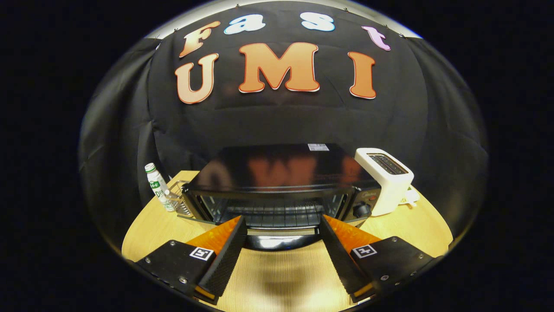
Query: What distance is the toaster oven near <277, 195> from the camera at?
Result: Depth: 6.7 inches.
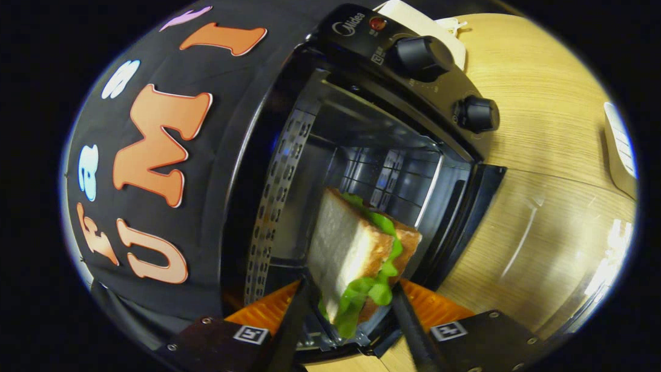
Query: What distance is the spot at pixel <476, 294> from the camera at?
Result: Depth: 4.3 inches.
